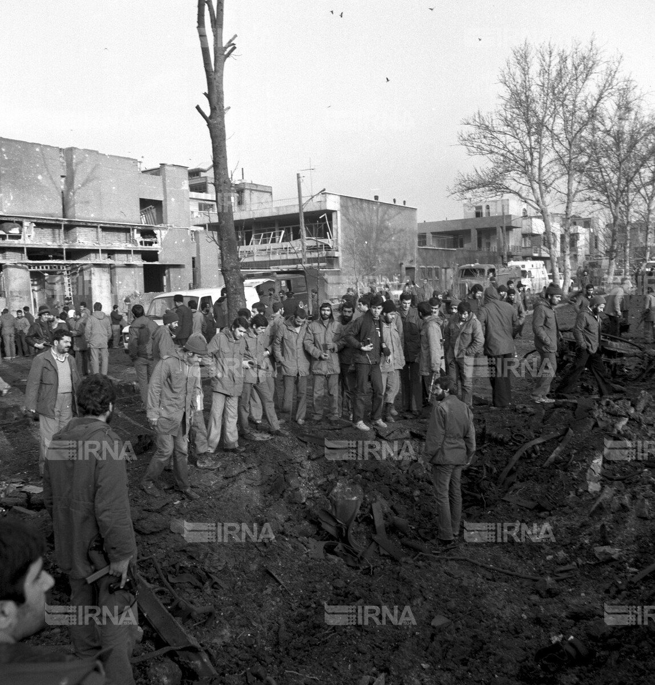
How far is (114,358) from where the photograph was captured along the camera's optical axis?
19297 millimetres

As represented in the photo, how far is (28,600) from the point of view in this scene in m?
1.83

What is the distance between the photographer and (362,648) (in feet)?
17.1

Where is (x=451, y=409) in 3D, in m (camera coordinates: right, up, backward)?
(1.41, -0.76, -6.59)

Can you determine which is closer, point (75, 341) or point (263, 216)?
point (75, 341)

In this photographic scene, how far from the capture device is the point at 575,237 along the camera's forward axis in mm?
58625

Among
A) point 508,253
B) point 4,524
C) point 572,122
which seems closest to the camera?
point 4,524

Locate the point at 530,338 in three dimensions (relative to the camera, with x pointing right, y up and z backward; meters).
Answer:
(6.77, 0.12, -19.42)

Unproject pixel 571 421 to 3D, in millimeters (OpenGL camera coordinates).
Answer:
(3943, -1274, -9383)

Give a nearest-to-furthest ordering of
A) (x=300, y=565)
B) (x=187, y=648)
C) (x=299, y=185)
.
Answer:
(x=187, y=648)
(x=300, y=565)
(x=299, y=185)

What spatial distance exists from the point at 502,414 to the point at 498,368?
0.81 meters

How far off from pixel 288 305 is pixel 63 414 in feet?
30.6

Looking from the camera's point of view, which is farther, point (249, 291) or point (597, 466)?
point (249, 291)

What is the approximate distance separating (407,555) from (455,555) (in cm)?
57

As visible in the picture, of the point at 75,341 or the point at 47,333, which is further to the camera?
the point at 47,333

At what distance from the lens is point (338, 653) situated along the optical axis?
5176 mm

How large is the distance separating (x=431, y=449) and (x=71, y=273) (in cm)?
3209

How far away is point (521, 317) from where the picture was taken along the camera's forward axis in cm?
1230

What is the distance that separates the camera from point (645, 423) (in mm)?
8969

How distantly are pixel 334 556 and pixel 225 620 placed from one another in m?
1.92

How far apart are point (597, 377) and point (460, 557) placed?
18.5 ft

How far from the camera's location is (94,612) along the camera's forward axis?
3701 mm

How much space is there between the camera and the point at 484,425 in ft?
31.8
